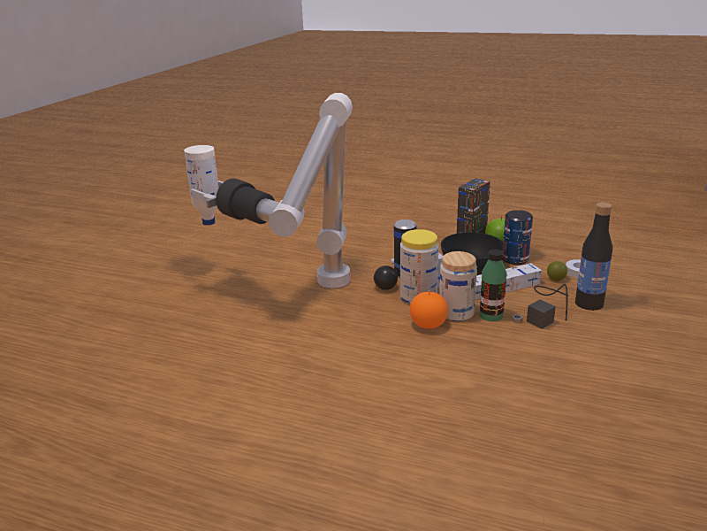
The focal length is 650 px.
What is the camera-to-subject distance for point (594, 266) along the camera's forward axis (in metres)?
1.35

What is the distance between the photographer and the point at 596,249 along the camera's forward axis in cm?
133.2

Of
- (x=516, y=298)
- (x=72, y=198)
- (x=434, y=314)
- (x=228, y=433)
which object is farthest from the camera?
(x=72, y=198)

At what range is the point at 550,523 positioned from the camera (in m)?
0.89

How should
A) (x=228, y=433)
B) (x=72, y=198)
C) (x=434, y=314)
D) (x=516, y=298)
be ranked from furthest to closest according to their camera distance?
(x=72, y=198) > (x=516, y=298) > (x=434, y=314) > (x=228, y=433)

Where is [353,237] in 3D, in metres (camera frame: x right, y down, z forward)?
(0.001, -0.077, 1.776)

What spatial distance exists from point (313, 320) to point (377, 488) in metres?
0.50

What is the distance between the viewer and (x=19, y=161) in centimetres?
253.1

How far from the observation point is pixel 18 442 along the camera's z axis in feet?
3.52

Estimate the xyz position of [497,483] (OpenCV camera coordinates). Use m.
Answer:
(0.215, 0.324, 0.959)

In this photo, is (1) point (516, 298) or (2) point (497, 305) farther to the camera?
(1) point (516, 298)

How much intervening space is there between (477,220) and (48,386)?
3.472ft

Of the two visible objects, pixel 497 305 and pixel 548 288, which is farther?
pixel 548 288

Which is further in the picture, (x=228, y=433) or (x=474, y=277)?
(x=474, y=277)

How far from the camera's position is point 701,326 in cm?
132.3

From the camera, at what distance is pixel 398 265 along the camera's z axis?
5.057 feet

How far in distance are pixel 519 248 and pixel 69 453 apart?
107.0 centimetres

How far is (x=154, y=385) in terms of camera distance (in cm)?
120.2

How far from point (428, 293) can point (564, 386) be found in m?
0.33

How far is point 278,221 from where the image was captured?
50.74 inches

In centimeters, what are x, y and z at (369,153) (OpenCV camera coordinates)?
(6.3, -42.9, 247.7)

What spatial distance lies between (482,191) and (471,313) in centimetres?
40.5

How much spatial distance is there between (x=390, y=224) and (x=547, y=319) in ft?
2.10
